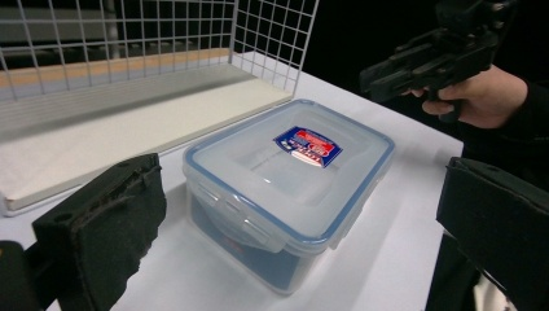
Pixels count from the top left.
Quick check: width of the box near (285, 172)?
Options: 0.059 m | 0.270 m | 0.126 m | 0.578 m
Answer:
0.126 m
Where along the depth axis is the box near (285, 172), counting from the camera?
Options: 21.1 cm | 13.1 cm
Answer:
21.1 cm
